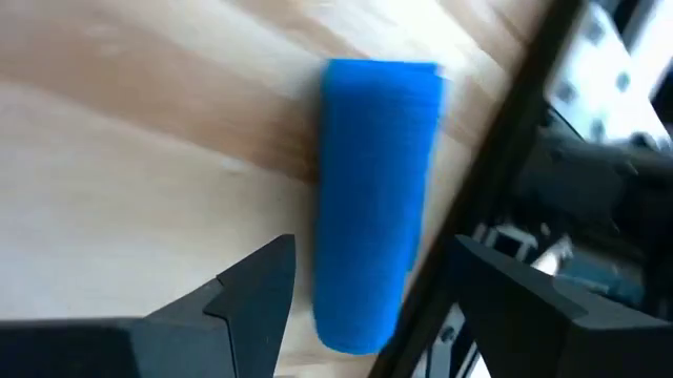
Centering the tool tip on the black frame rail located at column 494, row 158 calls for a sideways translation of 6.9 centimetres to the right.
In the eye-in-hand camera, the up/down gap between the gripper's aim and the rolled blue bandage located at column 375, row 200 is 1.4 centimetres up.
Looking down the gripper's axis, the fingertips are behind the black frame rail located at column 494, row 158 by 7.6 centimetres.
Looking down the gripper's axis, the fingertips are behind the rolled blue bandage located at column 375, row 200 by 0.7 centimetres.
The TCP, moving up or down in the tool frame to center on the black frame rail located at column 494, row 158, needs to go 1.0 centimetres up.
